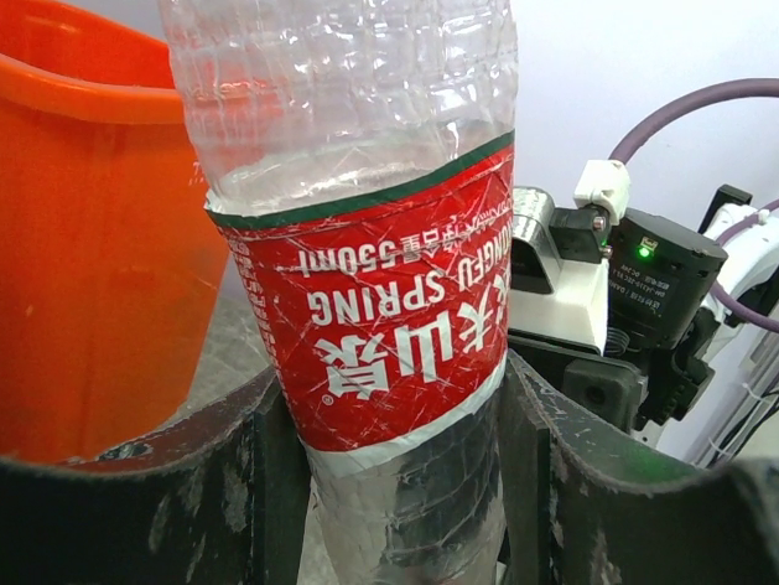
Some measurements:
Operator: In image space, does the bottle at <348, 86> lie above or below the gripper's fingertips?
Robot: above
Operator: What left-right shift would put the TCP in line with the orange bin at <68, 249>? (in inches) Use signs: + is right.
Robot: -9.6
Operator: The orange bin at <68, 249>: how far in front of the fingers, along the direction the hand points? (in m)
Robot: 0.166
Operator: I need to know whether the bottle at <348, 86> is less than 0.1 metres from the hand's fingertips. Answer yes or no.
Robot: yes
